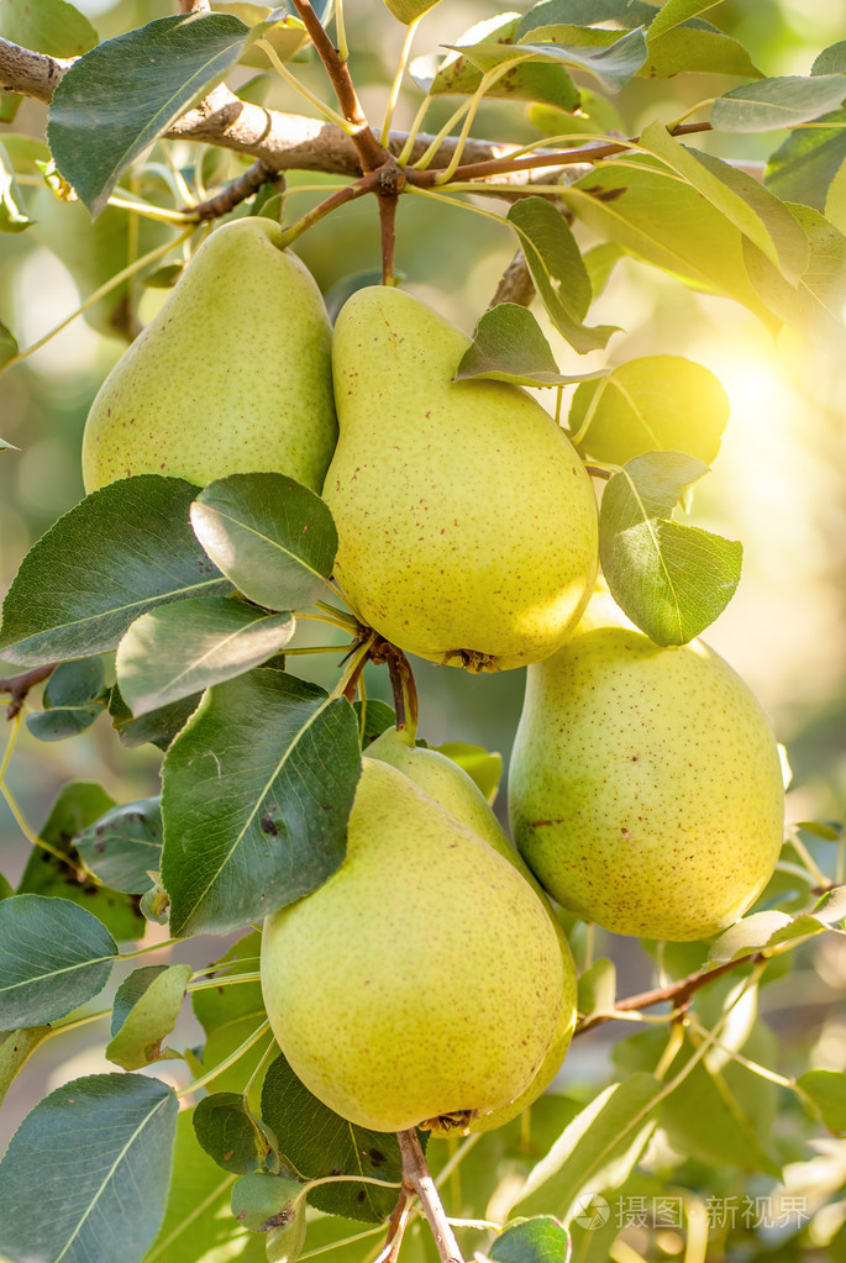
**Question:** bigger one? the ripe yellow-green pear seen at (493, 833) vs the fruit cluster
**Answer:** the fruit cluster

**Question:** How wide does the green leaf seen at (256, 801) measure?
**Answer:** 4.1 cm

**Question:** What's the length of the vector from the fruit cluster seen at (468, 598) to the ripe yellow-green pear seen at (493, 833)?
**Answer:** 7.3 cm

